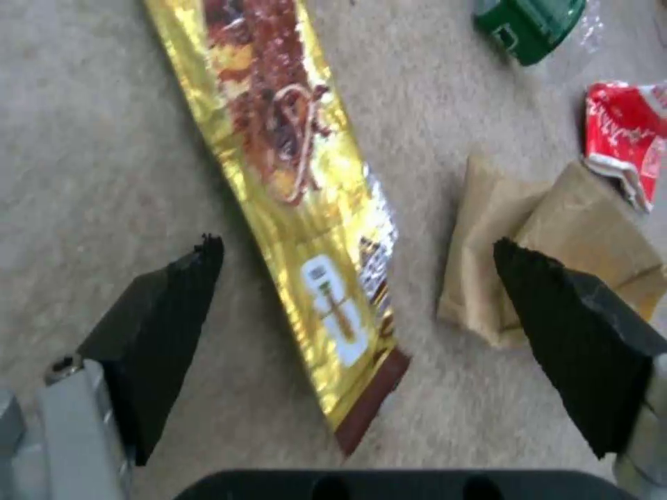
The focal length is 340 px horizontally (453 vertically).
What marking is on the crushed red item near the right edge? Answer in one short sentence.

It has white, script-like lettering on it.

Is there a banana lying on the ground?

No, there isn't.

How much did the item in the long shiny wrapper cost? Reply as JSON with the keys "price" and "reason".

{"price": null, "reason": "The photo can't show what it cost."}

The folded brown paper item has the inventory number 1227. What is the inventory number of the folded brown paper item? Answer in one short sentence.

Its inventory number is 1227.

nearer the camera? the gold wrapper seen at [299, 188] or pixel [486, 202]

The gold wrapper seen at [299, 188]

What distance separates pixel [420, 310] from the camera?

About 163 millimetres

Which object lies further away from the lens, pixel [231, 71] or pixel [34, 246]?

Pixel [231, 71]

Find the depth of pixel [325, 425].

About 128 millimetres

